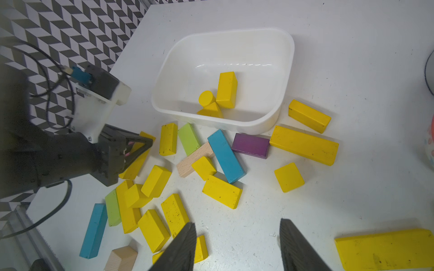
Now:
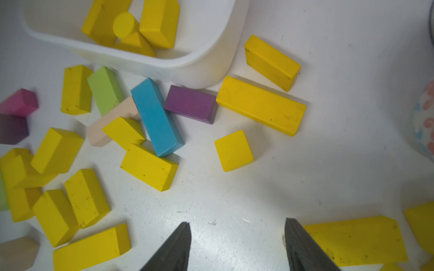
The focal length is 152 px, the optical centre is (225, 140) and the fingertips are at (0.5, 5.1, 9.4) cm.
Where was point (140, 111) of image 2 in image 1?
[214, 152]
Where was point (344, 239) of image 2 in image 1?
[387, 245]
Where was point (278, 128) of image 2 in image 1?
[318, 160]
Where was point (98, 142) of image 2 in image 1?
[184, 174]
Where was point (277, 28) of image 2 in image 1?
[307, 90]
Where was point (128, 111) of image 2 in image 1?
[206, 152]
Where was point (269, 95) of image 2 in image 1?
[309, 137]
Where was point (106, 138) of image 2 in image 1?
[190, 171]
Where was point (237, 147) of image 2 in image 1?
[292, 175]
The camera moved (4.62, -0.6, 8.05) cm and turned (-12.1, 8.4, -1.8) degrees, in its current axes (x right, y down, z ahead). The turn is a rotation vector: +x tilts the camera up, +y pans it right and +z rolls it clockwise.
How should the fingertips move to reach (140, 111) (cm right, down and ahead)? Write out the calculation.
In image 1: (214, 152)
Lens distortion: small
Without the rotation = (214, 152) rotated by (12.1, -8.4, 1.8) degrees = (191, 119)
Disparity in x = 191 - 140 = 51 px
Pixels from centre = 191 - 225 = -34 px
Depth = (focal length * move right - pixels from centre * move ahead) / disparity = (152 * 4.62 - (-34) * 8.05) / 51 = (702.24 - (-273.7)) / 51 = 975.94 / 51 = 19.1 cm
Right of the camera ≈ -10.8 cm
Down from the camera ≈ -3.4 cm
From the fingertips = (right, down, depth) - fingertips = (-10.8, -3.4, 19.1) - (0.5, 5.1, 9.4) = (-11.3, -8.5, 9.7) cm
If I closed now, would that point be between the fingertips? no
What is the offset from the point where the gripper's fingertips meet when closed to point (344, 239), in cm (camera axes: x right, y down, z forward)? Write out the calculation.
In image 1: (387, 245)
Lens distortion: small
Without the rotation = (387, 245) rotated by (12.1, -8.4, 1.8) degrees = (331, 198)
Disparity in y = 198 - 239 = -41 px
Pixels from centre = 198 - 140 = 58 px
Depth = (focal length * move down - pixels from centre * move ahead) / disparity = (152 * (-0.6) - 58 * 8.05) / (-41) = (-91.2 - 466.9) / (-41) = -558.1 / (-41) = 13.6 cm
Right of the camera ≈ 10.7 cm
Down from the camera ≈ 8.3 cm
From the fingertips = (right, down, depth) - fingertips = (10.7, 8.3, 13.6) - (0.5, 5.1, 9.4) = (10.2, 3.2, 4.2) cm
If I closed now, would that point be between the fingertips? no
